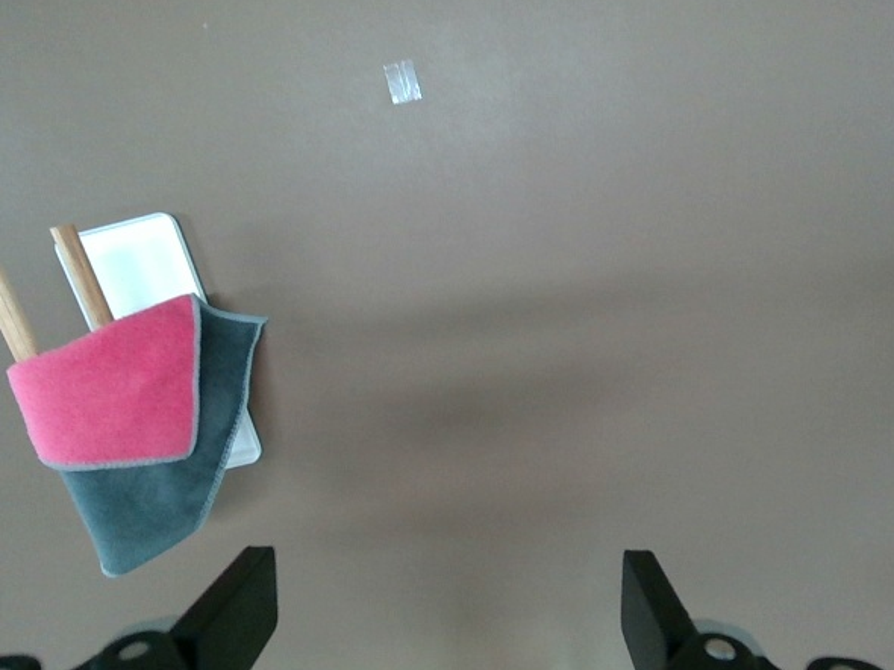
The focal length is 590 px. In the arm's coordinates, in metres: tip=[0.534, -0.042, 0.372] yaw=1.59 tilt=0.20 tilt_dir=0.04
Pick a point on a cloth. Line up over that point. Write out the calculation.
Cloth: at (121, 400)
Going straight down, the gripper lands at: (475, 287)
Error right in the picture ≈ -0.264 m
Error up in the picture ≈ -0.056 m
Picture right, in the arm's axes = (cos(yaw), sin(yaw)) = (cos(1.59), sin(1.59)) = (-0.019, 1.000)
Picture up, in the arm's axes = (-sin(yaw), cos(yaw)) = (-1.000, -0.019)
Move = error right * picture right + error up * picture up = -0.264 * (-0.019, 1.000) + (-0.056) * (-1.000, -0.019) = (0.061, -0.263) m
New position = tip + move = (0.534, -0.042) + (0.061, -0.263) = (0.595, -0.305) m
Length of the move = sqrt(0.061^2 + (-0.263)^2) = 0.270 m
Lined up already (within 0.02 m)? 0.270 >= 0.02, so no
